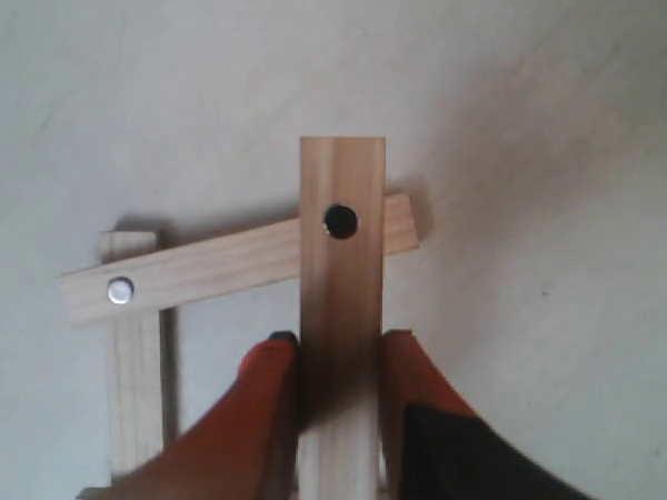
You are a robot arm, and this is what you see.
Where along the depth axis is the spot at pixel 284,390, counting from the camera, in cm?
Around 9 centimeters.
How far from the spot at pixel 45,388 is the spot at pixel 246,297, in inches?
Around 3 inches.
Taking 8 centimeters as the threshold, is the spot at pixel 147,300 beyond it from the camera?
Yes.
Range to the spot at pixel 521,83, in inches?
Around 7 inches.
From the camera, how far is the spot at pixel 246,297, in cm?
Around 18 centimeters.
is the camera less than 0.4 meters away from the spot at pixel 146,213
Yes.
